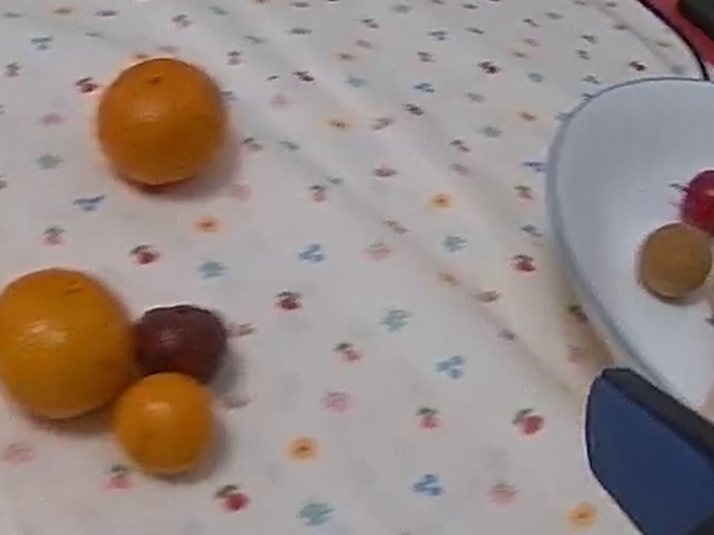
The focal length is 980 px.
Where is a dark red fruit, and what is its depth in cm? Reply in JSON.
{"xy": [174, 340], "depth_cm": 25.4}
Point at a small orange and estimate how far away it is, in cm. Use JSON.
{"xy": [160, 115], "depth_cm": 31.0}
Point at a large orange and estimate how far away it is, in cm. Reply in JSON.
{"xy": [57, 335], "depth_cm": 23.4}
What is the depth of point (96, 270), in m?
0.294
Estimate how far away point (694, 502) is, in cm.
10.5
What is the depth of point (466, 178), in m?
0.362
